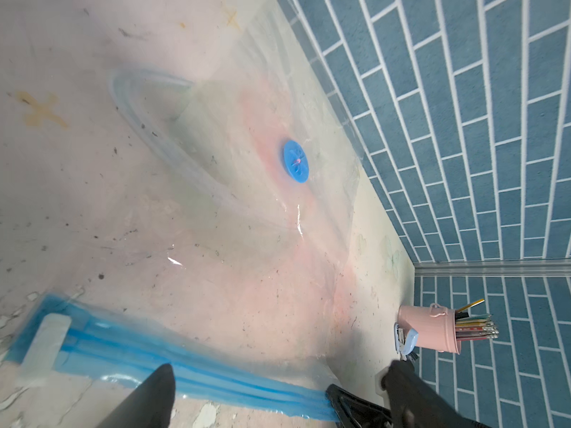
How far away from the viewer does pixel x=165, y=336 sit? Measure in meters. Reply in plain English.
Pixel x=165, y=336 sits 0.171m from the camera.

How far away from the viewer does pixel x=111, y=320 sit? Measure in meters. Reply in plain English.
Pixel x=111, y=320 sits 0.148m from the camera.

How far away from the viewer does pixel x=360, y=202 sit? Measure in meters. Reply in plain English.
Pixel x=360, y=202 sits 0.487m from the camera.

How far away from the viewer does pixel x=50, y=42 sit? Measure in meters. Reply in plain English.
Pixel x=50, y=42 sits 0.147m from the camera.

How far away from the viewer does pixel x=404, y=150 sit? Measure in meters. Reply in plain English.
Pixel x=404, y=150 sits 0.499m from the camera.

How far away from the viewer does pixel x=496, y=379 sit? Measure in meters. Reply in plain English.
Pixel x=496, y=379 sits 0.581m from the camera.

